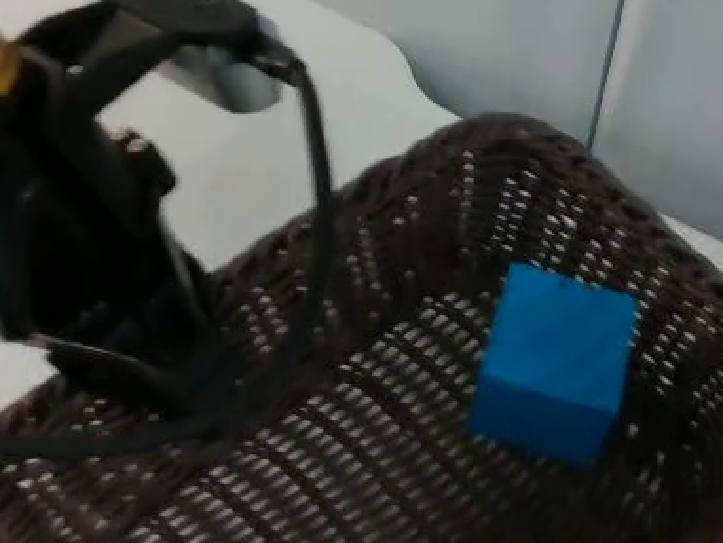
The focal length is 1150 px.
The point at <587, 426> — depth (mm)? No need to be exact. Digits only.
499
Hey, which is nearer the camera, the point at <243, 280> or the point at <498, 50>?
point at <243, 280>
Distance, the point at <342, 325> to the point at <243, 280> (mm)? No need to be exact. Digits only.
82
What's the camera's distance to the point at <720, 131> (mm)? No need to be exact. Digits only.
596
